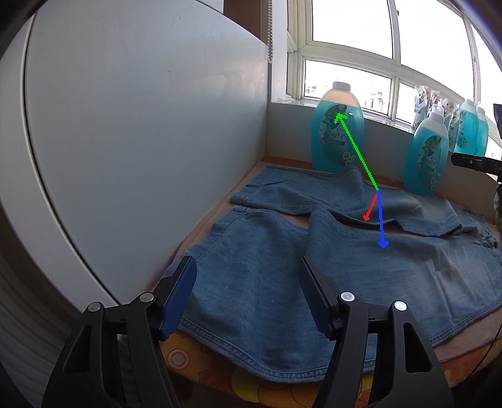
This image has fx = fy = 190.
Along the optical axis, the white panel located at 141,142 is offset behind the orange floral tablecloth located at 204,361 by 1.4in.
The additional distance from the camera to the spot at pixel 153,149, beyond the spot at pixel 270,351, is 1.9in.
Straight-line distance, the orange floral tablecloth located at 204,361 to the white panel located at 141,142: 9.1in.
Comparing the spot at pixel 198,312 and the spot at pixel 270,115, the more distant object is the spot at pixel 270,115.
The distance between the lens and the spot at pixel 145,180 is 7.6in.
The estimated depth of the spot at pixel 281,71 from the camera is 24.7in.
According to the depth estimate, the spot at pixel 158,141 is 7.7in from the camera.
